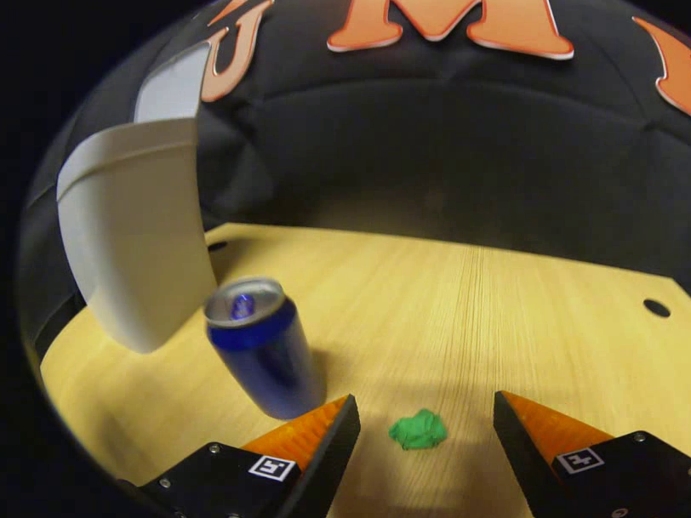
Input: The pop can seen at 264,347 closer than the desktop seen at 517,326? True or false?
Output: True.
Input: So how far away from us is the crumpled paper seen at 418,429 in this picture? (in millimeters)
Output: ~155 mm.
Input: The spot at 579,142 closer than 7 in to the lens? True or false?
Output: False.
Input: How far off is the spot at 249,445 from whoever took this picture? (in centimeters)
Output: ~9.1 cm.
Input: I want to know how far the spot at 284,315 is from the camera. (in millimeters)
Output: ~167 mm.
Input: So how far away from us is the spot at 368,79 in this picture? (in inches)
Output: ~14.1 in.
